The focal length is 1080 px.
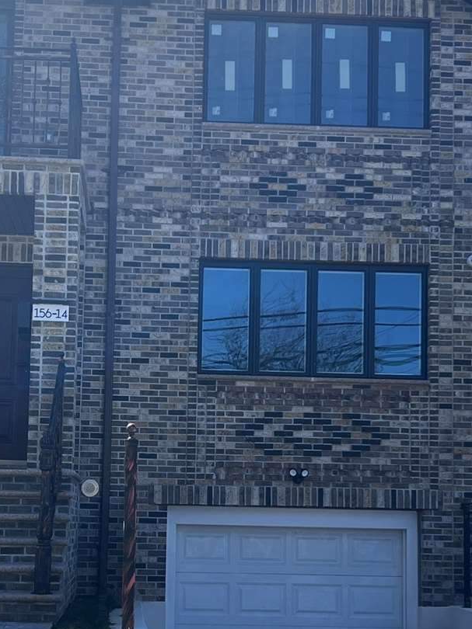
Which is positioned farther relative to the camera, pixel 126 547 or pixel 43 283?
pixel 43 283

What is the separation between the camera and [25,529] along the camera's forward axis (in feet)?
29.6

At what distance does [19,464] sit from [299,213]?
13.5 feet

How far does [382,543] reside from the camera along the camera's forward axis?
11.7m

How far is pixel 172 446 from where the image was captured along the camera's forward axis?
11.3 m

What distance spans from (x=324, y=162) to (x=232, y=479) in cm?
365

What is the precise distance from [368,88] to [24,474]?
5907mm

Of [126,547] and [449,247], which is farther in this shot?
[449,247]

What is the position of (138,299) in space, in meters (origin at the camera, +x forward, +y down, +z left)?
(11.62, -0.16, 1.06)

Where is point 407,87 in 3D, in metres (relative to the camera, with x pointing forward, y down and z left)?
(12.60, -2.55, -1.92)

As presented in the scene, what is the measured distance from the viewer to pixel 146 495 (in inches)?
439

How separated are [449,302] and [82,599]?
16.7 ft

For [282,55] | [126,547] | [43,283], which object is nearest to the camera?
[126,547]

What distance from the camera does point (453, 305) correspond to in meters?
12.0

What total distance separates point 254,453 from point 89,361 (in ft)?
6.59

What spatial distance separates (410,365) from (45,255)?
4.18 meters

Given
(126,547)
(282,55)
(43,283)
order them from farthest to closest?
(282,55) → (43,283) → (126,547)

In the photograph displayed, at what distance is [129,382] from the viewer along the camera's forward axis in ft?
37.5

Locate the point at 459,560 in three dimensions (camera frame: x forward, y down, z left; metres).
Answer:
(11.53, 2.65, -2.40)

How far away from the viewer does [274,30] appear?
41.2ft

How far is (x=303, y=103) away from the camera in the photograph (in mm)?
12419

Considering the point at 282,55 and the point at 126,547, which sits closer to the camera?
the point at 126,547

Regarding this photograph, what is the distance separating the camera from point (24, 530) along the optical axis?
9.00 meters
